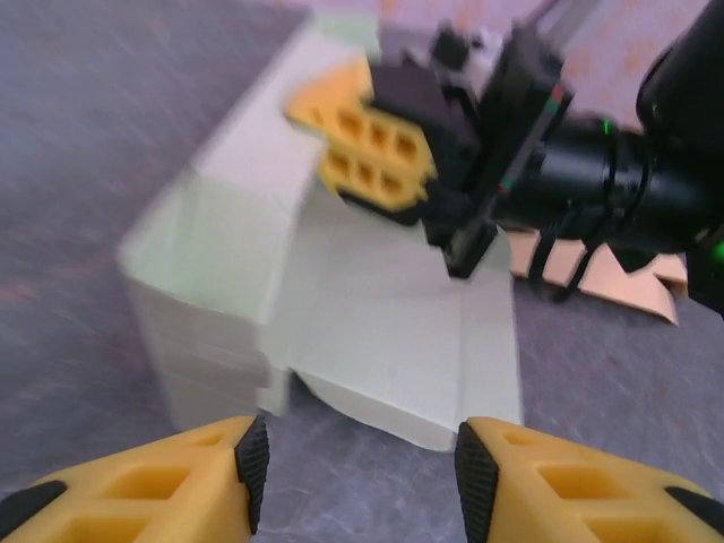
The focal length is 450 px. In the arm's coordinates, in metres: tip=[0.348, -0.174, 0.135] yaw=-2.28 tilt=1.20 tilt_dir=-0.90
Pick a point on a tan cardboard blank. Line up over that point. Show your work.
Tan cardboard blank: pixel (645, 291)
Where the gripper would land: (237, 537)
Offset right in the picture ≈ 0.330 m
Offset up in the picture ≈ 0.214 m
Picture right, in the arm's axes = (cos(yaw), sin(yaw)) = (cos(-2.28), sin(-2.28)) = (-0.651, -0.759)
Picture up, in the arm's axes = (-sin(yaw), cos(yaw)) = (0.759, -0.651)
Move = offset right × picture right + offset up × picture up = 0.330 × (-0.651, -0.759) + 0.214 × (0.759, -0.651) = (-0.052, -0.390) m
New position = tip + move = (0.348, -0.174) + (-0.052, -0.390) = (0.296, -0.564) m
Length of the move = √((-0.052)² + (-0.390)²) = 0.393 m
Lined up to begin with (within 0.02 m)? 0.393 ≥ 0.02, so no
